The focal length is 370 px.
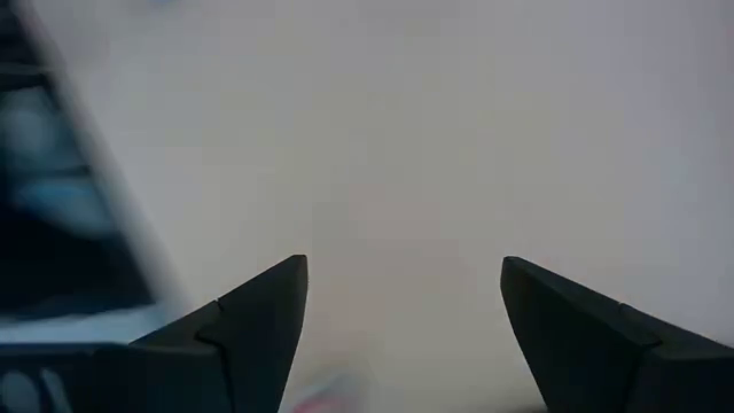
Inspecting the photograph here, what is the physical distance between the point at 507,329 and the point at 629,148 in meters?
0.166

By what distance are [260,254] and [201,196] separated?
67 millimetres

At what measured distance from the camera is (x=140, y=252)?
0.309 meters

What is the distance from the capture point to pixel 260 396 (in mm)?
74

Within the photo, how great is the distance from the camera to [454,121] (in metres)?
0.280

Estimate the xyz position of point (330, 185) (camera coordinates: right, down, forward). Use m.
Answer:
(-0.034, -0.018, 0.293)

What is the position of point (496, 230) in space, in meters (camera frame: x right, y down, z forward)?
(0.095, 0.017, 0.288)

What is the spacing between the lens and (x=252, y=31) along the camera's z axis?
282 mm

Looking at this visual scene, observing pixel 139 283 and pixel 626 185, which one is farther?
pixel 139 283

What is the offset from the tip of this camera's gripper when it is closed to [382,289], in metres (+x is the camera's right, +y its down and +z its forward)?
(-0.003, 0.047, 0.191)

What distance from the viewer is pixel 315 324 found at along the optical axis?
0.307m

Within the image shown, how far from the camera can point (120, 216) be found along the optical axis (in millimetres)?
307

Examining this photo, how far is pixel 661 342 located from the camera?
6.1 cm

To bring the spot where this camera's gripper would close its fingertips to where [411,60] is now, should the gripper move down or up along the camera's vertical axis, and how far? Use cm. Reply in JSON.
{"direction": "up", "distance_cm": 12.9}

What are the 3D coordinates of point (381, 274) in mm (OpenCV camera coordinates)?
(6, 54, 299)

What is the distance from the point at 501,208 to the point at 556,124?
0.242 ft

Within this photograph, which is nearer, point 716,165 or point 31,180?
point 716,165

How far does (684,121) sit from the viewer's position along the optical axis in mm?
268

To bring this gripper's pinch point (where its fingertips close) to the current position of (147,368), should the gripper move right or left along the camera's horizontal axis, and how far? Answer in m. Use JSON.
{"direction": "left", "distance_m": 0.036}

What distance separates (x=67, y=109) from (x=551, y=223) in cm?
39.7

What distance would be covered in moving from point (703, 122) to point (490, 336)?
22.3cm

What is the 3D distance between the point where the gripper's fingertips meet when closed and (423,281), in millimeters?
194

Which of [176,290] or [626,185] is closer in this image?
[626,185]

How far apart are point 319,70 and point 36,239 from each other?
28.1 centimetres

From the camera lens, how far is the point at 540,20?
26.7 cm
